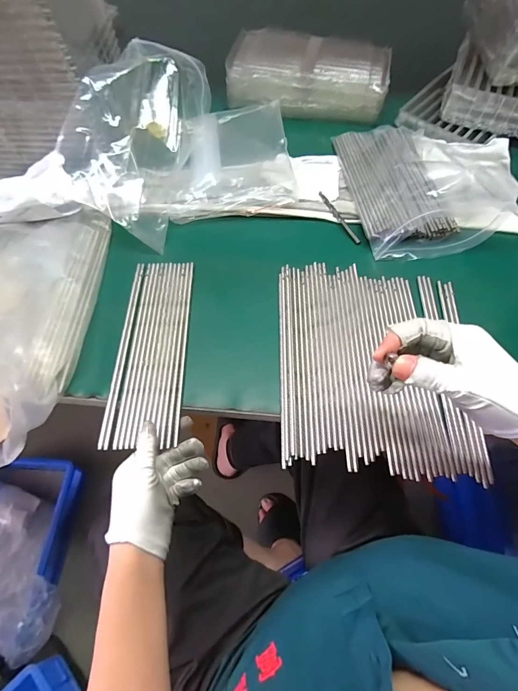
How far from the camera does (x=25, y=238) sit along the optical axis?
46.4 cm

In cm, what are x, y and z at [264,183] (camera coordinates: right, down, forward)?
(0.9, -25.6, 56.7)

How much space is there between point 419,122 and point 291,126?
0.732ft

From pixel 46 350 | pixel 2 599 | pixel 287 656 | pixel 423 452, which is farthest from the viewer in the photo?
pixel 2 599

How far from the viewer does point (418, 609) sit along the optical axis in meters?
0.232

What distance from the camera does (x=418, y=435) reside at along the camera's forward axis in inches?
14.88

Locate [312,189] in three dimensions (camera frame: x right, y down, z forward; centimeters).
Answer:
(8.3, -24.0, 55.0)

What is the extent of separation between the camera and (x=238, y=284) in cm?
48.9

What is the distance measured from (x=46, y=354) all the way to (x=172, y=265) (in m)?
0.194

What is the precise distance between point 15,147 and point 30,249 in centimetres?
20.1

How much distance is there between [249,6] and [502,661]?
4.195ft

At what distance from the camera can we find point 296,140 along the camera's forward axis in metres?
0.686

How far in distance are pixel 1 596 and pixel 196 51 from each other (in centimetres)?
145.6

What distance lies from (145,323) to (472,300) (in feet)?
1.539

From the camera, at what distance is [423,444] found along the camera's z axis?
373 millimetres

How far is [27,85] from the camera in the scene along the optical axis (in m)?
0.452

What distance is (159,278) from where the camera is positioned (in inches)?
19.29

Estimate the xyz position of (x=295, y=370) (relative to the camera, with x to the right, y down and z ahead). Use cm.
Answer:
(4.2, 3.0, 41.8)

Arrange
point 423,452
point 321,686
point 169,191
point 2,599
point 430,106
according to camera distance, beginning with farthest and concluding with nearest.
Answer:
point 2,599 > point 430,106 > point 169,191 > point 423,452 > point 321,686

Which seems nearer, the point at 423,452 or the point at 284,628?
the point at 284,628

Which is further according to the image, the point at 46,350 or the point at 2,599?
the point at 2,599

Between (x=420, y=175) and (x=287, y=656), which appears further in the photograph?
(x=420, y=175)

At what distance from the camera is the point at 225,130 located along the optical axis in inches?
25.39
